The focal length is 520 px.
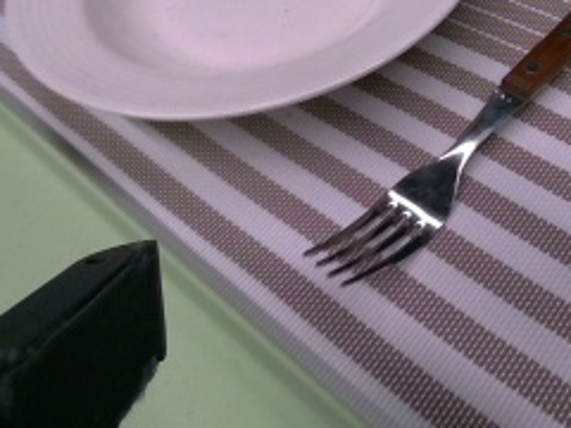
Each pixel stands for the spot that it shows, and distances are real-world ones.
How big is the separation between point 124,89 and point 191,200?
48 millimetres

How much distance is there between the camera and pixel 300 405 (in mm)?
155

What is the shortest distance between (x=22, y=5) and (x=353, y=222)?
0.569ft

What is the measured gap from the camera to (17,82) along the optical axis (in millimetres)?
272

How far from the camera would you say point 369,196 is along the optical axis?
192 mm

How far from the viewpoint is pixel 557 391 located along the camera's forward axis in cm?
14.2

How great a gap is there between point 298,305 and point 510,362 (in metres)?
0.071

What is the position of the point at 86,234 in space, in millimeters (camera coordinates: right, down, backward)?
(-74, 8, -209)

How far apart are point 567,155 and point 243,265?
127 mm

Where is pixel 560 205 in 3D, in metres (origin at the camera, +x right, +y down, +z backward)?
(0.097, -0.003, -0.171)

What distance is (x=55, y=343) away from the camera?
0.065 meters

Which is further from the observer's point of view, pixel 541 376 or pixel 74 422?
pixel 541 376

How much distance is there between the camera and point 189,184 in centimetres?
21.4

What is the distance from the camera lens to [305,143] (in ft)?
0.696

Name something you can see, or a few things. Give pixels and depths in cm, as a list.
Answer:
- fork (477,136): 19.1 cm

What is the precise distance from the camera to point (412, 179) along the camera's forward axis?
0.190 m

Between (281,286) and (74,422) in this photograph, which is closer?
(74,422)
